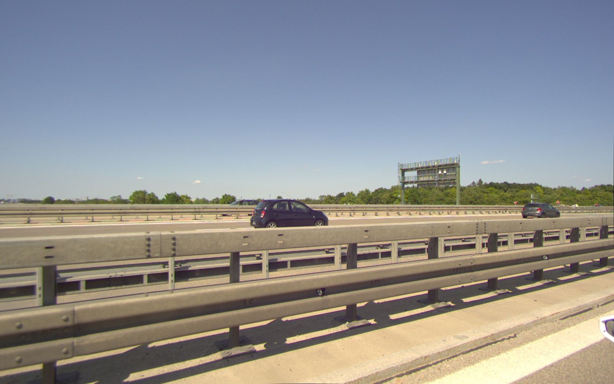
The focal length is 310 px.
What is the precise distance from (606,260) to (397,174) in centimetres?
6914

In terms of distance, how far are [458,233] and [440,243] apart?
8.78 ft

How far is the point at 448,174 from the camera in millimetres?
64890

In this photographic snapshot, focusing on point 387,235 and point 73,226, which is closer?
point 387,235

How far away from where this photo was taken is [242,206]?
543 inches

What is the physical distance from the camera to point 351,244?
11.3 ft

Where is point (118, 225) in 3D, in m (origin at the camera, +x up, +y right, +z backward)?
(-1.44, -9.25, -15.30)

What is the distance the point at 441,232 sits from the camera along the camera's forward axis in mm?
3980

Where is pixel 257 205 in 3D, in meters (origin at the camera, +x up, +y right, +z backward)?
(-0.50, -2.43, -14.89)

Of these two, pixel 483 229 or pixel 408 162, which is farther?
pixel 408 162

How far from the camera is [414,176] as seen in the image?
71.2 metres

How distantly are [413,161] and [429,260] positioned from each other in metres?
67.1

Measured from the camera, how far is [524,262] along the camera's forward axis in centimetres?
457

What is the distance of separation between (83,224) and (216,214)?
292 inches

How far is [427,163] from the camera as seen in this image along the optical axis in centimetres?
6754

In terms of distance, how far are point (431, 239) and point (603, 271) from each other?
14.6 ft

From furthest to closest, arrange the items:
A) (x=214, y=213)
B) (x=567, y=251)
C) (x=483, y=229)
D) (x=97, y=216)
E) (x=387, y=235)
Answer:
(x=97, y=216)
(x=214, y=213)
(x=567, y=251)
(x=483, y=229)
(x=387, y=235)

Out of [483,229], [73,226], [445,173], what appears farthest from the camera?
[445,173]

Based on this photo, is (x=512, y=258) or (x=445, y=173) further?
(x=445, y=173)

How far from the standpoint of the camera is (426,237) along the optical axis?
4176 millimetres

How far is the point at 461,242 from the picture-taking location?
24.5 ft

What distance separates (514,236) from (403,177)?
68876 millimetres

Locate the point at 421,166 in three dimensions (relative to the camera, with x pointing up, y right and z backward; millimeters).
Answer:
(5855, 24810, -69576)
